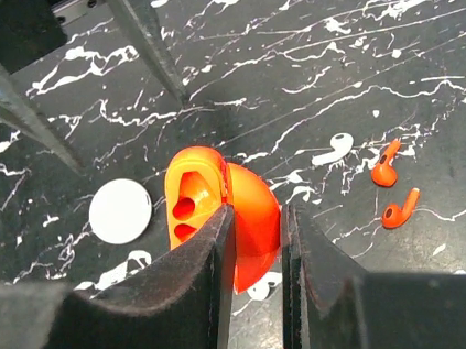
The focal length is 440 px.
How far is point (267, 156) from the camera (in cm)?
32.4
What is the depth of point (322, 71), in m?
0.331
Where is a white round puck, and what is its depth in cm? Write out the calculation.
Location: (120, 207)
Endpoints: (120, 178), (120, 243)
Apparent size = 243 − 178 = 65 px
Physical size ≈ 5.0 cm
Depth = focal length × physical size / apparent size = 440 × 5.0 / 65 = 33.8 cm
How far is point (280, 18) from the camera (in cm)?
35.5
